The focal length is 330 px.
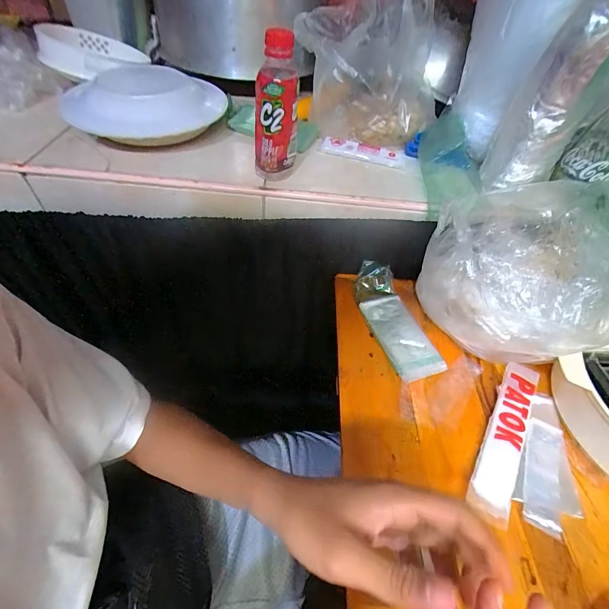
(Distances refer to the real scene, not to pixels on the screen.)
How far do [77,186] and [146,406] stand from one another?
28.8 cm

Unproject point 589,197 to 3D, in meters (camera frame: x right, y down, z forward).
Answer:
(0.321, -0.121, 0.376)

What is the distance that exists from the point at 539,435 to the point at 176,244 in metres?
0.501

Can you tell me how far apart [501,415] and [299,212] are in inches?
13.56

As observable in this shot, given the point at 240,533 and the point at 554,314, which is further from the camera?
the point at 240,533

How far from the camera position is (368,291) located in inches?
19.56

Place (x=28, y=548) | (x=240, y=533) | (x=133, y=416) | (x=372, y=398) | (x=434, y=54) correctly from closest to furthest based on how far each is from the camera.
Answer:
(x=28, y=548)
(x=133, y=416)
(x=372, y=398)
(x=240, y=533)
(x=434, y=54)

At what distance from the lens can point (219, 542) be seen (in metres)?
0.435

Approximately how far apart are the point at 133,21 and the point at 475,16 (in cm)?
59.7

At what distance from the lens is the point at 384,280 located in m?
0.505

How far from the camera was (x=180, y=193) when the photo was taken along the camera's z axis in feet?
1.390

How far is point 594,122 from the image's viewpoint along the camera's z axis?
0.433 m

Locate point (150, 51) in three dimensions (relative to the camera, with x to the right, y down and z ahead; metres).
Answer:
(-0.292, -0.479, 0.631)

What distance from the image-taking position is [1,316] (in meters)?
0.245

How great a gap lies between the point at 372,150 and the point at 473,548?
48.2 centimetres

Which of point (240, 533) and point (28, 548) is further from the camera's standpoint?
point (240, 533)

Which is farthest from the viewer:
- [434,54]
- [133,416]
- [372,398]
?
[434,54]

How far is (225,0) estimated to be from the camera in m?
0.545

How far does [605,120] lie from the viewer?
0.428m

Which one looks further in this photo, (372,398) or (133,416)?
(372,398)

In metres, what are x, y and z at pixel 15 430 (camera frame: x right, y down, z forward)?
(-0.211, 0.092, 0.244)

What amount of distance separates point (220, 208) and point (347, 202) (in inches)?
6.52

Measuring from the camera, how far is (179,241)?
450 millimetres
